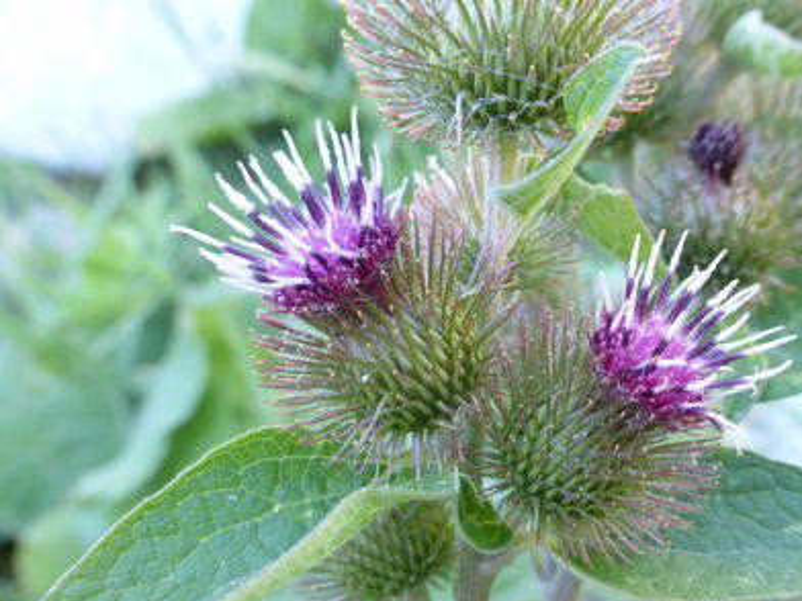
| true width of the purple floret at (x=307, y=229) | 0.6 in |
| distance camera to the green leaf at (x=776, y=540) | 4.6 in |
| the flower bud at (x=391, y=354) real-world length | 0.8 in |
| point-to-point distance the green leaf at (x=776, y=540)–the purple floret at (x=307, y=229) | 1.8 in |
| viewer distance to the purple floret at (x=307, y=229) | 4.6 in |
